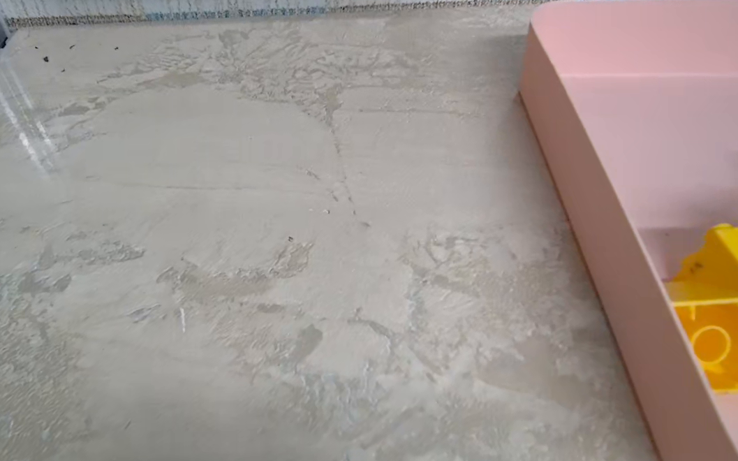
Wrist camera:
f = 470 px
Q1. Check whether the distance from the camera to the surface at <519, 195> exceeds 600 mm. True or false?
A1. False.

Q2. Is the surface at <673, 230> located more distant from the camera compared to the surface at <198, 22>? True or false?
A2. False.

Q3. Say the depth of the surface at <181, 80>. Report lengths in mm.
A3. Roughly 309 mm.

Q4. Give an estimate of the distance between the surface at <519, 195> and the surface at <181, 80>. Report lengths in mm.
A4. Roughly 224 mm.

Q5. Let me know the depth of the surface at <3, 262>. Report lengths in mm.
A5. Roughly 203 mm.

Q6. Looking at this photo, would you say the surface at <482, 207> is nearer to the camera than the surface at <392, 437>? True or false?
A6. False.

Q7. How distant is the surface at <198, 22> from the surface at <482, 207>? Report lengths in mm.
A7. Roughly 263 mm.

